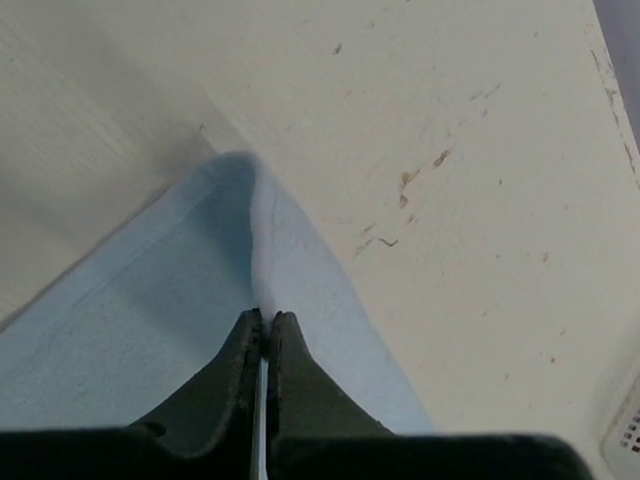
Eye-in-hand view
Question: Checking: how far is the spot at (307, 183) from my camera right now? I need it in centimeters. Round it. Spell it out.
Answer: Twenty-nine centimetres.

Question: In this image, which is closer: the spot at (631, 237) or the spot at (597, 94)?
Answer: The spot at (597, 94).

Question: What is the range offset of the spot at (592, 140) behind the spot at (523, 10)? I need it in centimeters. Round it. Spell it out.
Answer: Nine centimetres.

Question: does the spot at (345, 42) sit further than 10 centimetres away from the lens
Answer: Yes.

